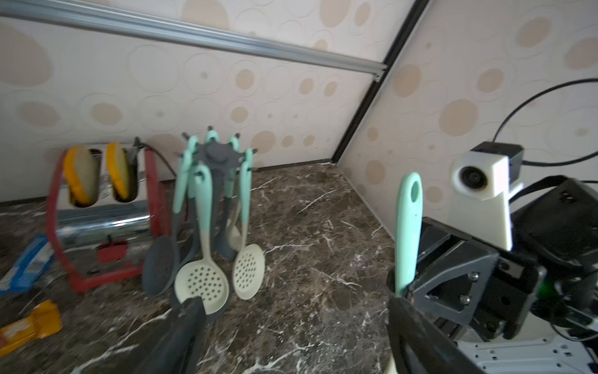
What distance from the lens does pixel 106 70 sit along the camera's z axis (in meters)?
0.452

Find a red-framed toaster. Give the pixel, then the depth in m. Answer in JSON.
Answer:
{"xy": [101, 201], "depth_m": 0.390}

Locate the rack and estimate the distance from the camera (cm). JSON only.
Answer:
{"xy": [220, 155], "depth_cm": 26.0}

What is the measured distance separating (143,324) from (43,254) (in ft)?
0.859

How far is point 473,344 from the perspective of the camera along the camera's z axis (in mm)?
468

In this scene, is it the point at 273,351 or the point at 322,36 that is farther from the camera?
the point at 322,36

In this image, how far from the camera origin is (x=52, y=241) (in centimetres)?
35.1

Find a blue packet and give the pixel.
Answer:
(28,264)

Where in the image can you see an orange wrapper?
(25,327)

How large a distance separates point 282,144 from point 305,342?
64.2cm

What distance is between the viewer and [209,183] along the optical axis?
0.248 metres

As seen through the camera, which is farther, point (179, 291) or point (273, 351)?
point (273, 351)

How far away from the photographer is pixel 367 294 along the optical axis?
666 mm

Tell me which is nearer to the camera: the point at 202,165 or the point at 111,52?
the point at 202,165

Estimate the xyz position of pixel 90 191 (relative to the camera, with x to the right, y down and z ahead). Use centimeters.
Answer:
(-40.9, 0.8, 41.0)

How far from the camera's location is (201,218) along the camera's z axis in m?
0.287

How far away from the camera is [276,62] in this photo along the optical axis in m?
0.631

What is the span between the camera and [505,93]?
587mm

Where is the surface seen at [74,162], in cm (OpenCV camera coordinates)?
(-41.2, -4.2, 38.2)

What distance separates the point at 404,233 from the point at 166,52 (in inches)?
23.50

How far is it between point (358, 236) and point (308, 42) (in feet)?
2.074
